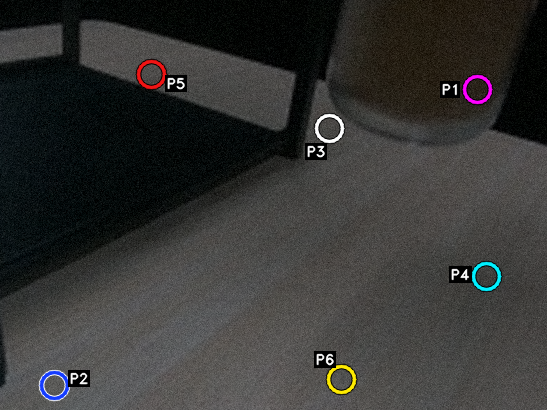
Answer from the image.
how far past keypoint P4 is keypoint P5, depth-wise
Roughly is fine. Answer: around 20 cm
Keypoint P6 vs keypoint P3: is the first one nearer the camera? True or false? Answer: true
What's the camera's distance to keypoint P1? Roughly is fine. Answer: around 18 cm
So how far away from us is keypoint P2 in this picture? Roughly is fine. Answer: around 18 cm
